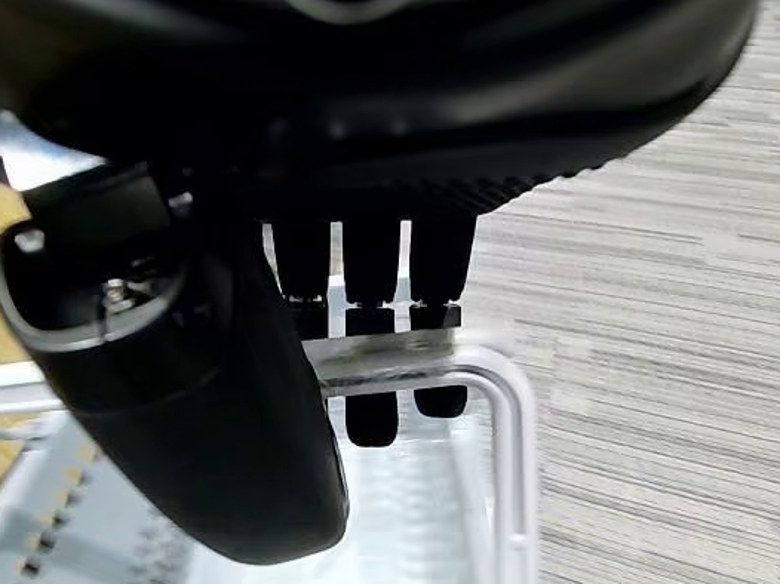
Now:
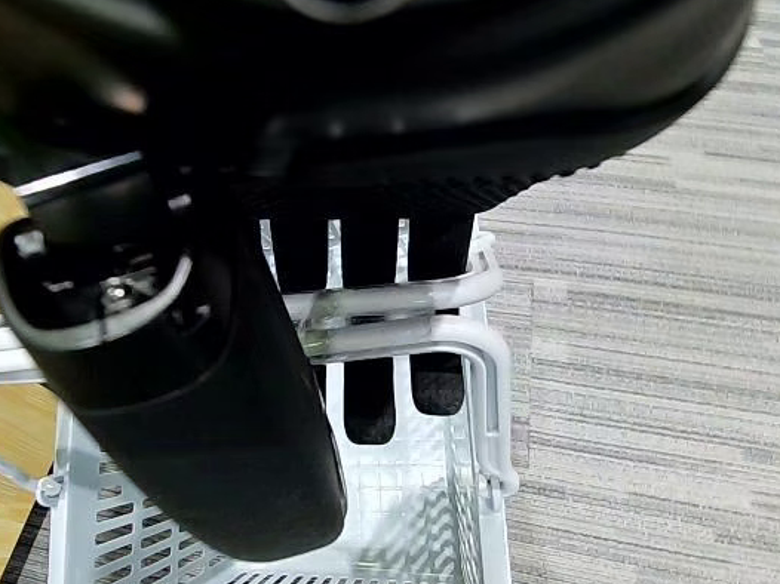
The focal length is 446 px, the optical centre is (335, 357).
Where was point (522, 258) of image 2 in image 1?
[547, 317]
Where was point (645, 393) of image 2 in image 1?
[667, 454]
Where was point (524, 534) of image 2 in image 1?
hidden
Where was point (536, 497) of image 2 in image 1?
[545, 543]
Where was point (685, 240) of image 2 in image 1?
[716, 313]
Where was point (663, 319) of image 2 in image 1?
[689, 384]
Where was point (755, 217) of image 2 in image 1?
out of view
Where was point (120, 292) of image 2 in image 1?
on the gripper
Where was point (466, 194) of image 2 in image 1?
on the gripper
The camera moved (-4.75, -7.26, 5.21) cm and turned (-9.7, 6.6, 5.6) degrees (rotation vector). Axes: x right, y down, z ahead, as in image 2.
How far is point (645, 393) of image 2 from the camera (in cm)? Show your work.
Same point in image 1: (667, 454)
Lens distortion: small
With the camera's turn undone = (667, 454) rotated by (9.7, -6.6, -5.6) degrees = (592, 346)
Parallax in x = 592 - 645 = -53 px
Pixels from centre = 592 - 335 = 257 px
Depth = (focal length * move right - pixels from centre * move ahead) / parallax = (446 * (-4.75) - 257 * 5.21) / (-53) = (-2118.5 - 1338.97) / (-53) = -3457.47 / (-53) = 65.2 cm
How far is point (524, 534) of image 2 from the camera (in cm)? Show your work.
Same point in image 1: hidden, so can't triangulate
Estimated depth: about 58.9 cm
